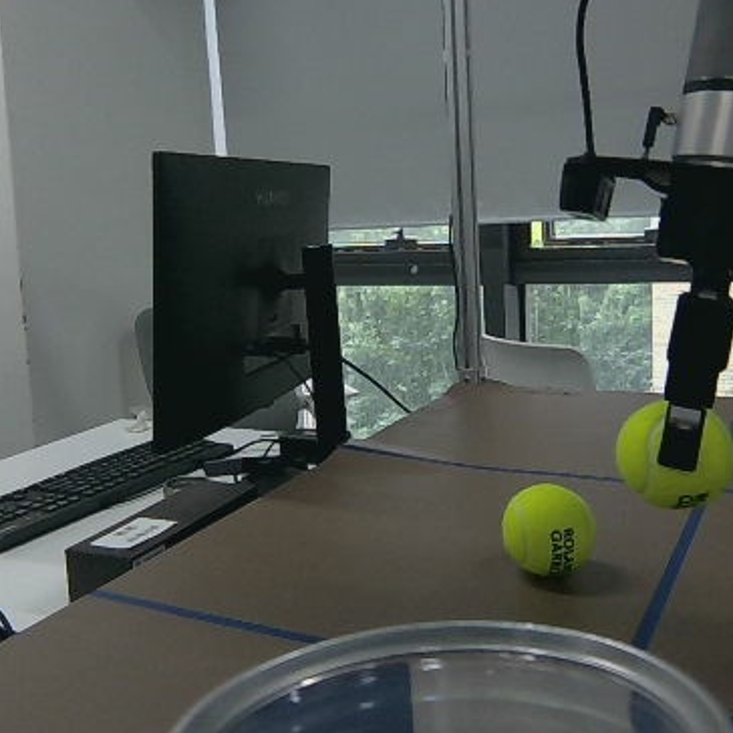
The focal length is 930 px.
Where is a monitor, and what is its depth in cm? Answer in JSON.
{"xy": [242, 268], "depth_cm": 112.4}
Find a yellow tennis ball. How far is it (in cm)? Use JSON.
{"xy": [546, 526], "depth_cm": 68.5}
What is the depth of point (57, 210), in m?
2.321
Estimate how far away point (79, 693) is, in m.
0.570
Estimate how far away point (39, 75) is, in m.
2.270
